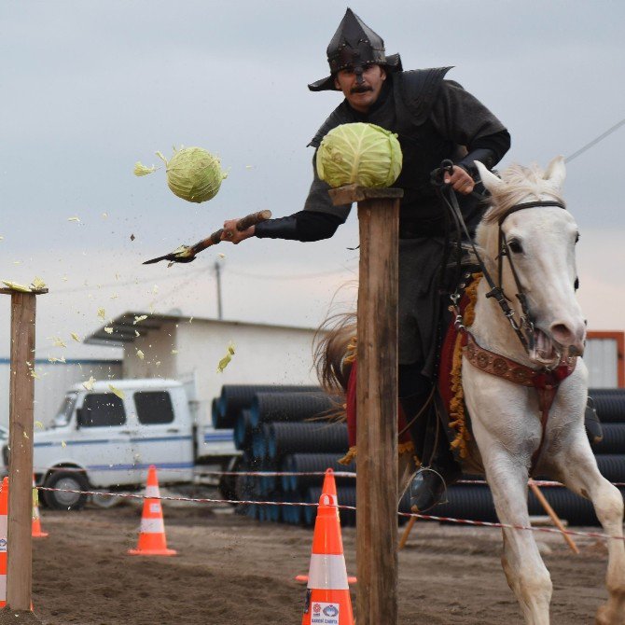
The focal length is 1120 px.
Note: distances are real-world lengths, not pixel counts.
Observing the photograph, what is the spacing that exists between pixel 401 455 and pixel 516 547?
178cm

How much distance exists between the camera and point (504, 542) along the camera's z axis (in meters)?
5.78

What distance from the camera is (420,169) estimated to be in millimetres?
6316

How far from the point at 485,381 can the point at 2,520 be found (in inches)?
140

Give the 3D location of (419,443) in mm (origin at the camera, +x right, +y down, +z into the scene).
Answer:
(633, 777, 6668)

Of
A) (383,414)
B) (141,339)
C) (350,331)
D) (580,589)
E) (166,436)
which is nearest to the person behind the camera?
(383,414)

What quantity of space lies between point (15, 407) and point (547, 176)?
136 inches

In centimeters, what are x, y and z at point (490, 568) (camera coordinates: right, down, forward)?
(183, 264, 1159)

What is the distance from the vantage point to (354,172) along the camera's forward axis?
15.4 feet

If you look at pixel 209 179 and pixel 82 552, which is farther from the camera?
pixel 82 552

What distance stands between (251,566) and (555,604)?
371 cm

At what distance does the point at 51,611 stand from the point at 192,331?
1879 centimetres

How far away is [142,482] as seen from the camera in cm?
2075

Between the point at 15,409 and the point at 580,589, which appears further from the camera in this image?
the point at 580,589

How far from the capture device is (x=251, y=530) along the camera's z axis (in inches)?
644

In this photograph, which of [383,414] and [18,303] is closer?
[383,414]

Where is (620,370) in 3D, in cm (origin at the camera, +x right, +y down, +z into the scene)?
(644, 122, 2348)

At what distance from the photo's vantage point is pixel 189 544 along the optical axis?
1391cm

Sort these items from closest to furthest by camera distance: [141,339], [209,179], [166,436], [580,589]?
[209,179] → [580,589] → [166,436] → [141,339]

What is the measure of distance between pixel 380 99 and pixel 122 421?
15.8 metres

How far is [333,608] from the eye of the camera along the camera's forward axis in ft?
20.5

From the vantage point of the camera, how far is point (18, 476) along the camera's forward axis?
6.82m

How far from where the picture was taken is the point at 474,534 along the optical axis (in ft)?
46.5
